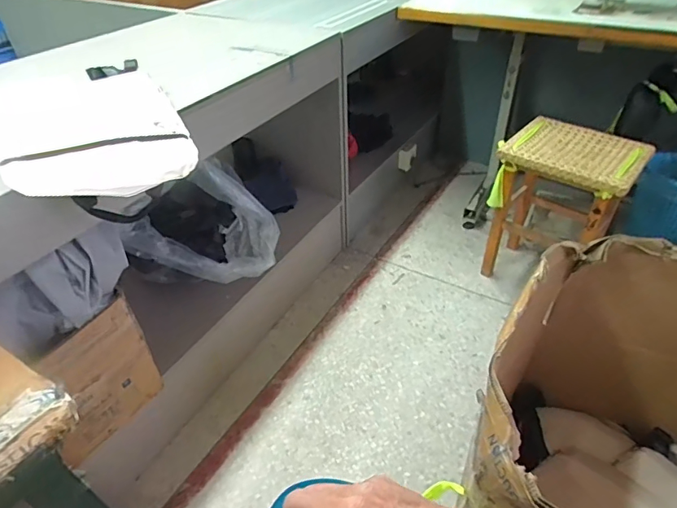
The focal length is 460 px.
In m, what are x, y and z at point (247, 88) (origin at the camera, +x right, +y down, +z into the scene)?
(-0.208, -0.379, 1.061)

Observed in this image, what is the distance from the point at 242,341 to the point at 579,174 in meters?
1.031

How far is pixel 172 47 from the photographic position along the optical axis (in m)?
1.184

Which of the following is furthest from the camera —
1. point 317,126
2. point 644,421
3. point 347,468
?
point 317,126

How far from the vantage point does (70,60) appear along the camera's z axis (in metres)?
1.156

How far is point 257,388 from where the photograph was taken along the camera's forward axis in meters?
1.319

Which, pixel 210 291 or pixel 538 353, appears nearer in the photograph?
pixel 538 353

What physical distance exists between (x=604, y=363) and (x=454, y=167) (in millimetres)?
1521

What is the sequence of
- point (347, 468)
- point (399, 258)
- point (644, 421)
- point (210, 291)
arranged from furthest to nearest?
point (399, 258) > point (210, 291) > point (347, 468) > point (644, 421)

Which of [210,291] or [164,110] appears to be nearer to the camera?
[164,110]

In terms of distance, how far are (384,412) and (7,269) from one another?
0.909 m

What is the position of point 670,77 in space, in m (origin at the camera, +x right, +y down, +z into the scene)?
(0.925, -0.490, 1.290)

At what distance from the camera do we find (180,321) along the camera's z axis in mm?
1246

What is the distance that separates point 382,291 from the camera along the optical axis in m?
1.598

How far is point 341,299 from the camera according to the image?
1564mm

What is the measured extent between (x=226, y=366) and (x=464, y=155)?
1.548 m

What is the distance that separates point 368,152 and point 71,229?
126.0 cm

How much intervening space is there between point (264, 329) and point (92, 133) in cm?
85.0

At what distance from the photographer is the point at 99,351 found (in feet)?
2.815

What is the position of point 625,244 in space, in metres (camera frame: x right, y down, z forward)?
(0.475, -0.016, 0.769)

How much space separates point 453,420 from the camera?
1.213 m

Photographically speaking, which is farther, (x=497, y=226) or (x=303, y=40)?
(x=497, y=226)

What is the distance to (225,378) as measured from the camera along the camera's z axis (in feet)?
4.294
